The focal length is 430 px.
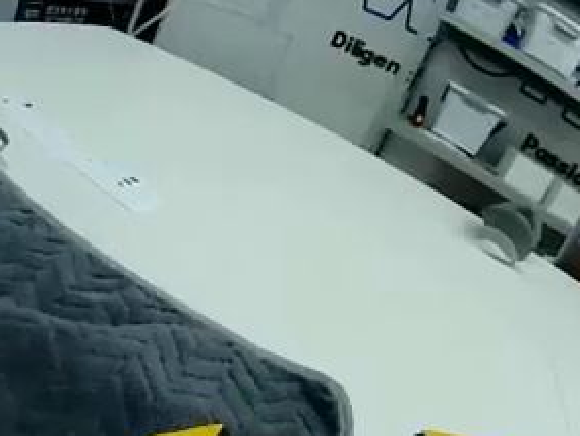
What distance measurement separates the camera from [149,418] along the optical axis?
7.39 inches

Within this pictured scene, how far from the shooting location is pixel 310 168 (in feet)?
2.121

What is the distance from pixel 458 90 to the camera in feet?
6.899

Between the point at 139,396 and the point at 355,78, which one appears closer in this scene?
the point at 139,396

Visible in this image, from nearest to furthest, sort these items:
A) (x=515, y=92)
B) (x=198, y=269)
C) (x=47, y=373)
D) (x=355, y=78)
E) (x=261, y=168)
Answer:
1. (x=47, y=373)
2. (x=198, y=269)
3. (x=261, y=168)
4. (x=515, y=92)
5. (x=355, y=78)

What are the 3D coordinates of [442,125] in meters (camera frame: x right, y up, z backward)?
(0.837, 0.517, -2.225)

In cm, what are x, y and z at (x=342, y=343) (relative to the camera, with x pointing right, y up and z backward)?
(4.0, -9.7, -32.0)

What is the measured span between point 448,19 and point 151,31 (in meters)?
1.915

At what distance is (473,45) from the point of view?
2.259 meters

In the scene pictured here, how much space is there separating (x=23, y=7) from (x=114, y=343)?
89.25 inches

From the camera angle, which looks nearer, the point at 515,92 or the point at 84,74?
the point at 84,74

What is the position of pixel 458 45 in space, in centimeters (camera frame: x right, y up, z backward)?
(100.1, 104.9, -229.3)

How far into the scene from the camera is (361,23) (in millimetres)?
2641

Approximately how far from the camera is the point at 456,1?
1947mm

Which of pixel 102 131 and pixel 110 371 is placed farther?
pixel 102 131

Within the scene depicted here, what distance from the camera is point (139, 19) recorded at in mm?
2410

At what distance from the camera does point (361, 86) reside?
2.737 meters

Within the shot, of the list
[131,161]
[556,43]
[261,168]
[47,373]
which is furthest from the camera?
[556,43]

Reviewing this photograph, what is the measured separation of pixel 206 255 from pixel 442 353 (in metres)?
0.226

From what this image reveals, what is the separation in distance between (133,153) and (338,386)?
0.335 m

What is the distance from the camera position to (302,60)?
276.9cm

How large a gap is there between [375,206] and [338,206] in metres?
0.085

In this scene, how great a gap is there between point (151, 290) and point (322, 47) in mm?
2747
